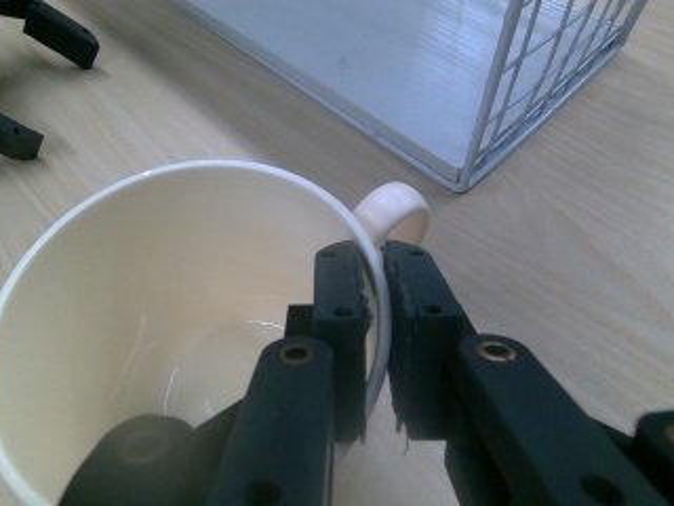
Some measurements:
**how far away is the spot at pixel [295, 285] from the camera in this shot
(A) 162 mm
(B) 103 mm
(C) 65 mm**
(A) 162 mm

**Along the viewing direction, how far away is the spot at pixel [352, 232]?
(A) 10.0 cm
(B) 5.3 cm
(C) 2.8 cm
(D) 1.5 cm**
(A) 10.0 cm

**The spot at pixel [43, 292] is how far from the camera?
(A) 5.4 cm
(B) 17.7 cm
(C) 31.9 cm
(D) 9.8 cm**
(D) 9.8 cm

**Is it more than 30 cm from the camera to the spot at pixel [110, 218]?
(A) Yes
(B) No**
(B) No

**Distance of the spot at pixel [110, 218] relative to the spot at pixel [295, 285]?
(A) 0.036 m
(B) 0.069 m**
(B) 0.069 m

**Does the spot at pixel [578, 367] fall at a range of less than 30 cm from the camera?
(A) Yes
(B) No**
(A) Yes

